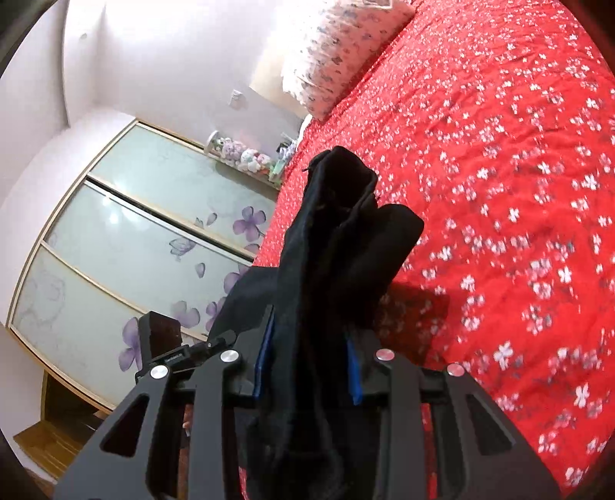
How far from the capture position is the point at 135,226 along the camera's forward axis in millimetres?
1580

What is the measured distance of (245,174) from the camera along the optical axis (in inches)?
90.95

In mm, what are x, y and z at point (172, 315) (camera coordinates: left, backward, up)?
(1023, -1531, -493)

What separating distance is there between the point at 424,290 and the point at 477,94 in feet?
0.720

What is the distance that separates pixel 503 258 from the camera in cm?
10.9

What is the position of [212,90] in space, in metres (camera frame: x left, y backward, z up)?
(0.831, -1.601, 1.386)

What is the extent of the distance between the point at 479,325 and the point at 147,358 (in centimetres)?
35.9

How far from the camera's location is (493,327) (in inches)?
3.79

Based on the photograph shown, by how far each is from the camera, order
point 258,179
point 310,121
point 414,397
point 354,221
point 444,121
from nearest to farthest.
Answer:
point 414,397
point 354,221
point 444,121
point 310,121
point 258,179

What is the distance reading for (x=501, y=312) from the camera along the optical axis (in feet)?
0.314

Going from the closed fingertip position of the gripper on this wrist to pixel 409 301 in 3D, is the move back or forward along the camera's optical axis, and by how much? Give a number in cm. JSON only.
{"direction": "forward", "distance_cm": 4.3}

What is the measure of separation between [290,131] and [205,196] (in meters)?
0.961

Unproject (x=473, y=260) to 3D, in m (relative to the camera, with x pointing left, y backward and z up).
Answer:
(-0.111, -0.132, -0.007)

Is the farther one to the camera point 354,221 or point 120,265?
point 120,265

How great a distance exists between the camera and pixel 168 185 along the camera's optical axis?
184.3cm

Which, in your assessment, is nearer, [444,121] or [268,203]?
[444,121]

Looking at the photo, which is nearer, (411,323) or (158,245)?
(411,323)

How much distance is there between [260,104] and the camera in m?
1.685

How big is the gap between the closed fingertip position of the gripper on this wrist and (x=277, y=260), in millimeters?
521

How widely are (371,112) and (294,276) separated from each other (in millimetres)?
519

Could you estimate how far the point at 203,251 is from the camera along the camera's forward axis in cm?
183.7

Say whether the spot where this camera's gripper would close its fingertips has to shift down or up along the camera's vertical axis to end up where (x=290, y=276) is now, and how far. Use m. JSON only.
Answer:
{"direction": "up", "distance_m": 0.025}

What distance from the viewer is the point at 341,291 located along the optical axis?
0.120m

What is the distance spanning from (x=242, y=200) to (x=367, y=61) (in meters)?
1.752

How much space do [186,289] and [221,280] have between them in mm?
303

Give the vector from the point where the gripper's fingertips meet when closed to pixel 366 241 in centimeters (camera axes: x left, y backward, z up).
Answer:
(-3.1, 0.3, 4.1)

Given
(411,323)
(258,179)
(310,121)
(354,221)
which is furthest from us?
(258,179)
